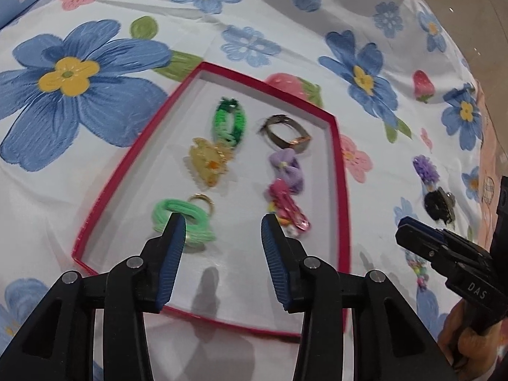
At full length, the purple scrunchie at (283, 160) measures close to five centimetres.
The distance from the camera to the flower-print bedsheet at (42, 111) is nineteen centimetres.
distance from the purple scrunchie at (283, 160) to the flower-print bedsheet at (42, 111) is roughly twenty-seven centimetres
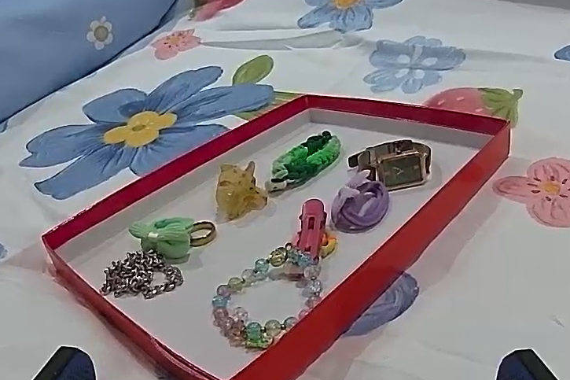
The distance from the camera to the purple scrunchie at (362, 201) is thirty-one centimetres.
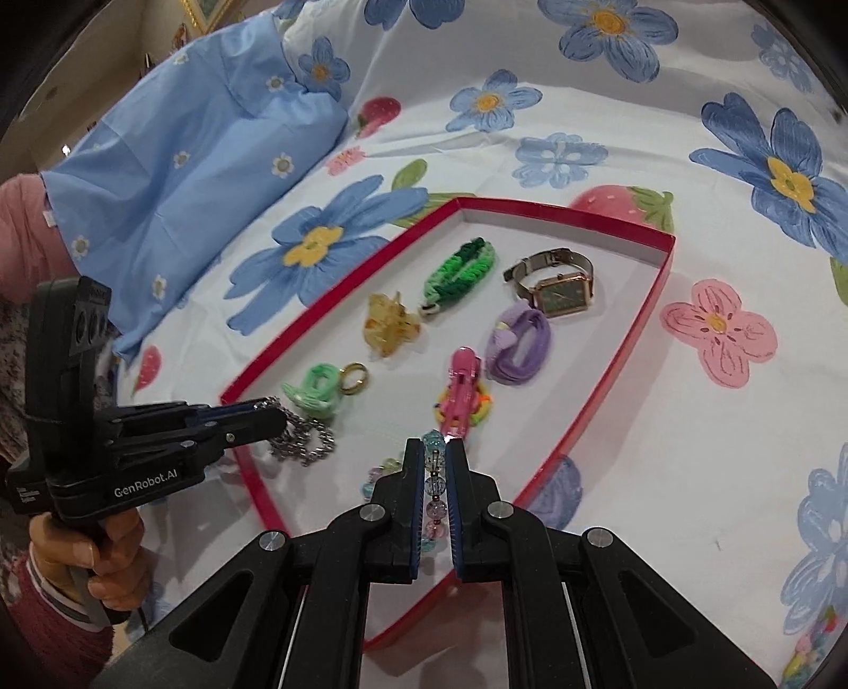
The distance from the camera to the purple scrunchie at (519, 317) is eighteen centimetres.
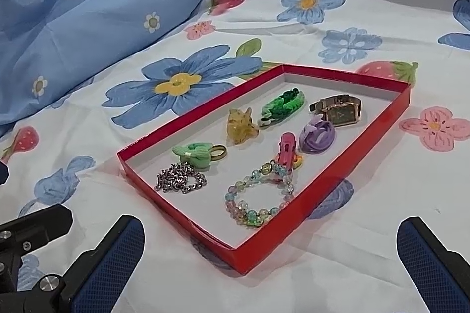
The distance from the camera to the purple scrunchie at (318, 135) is thirty-one centimetres.
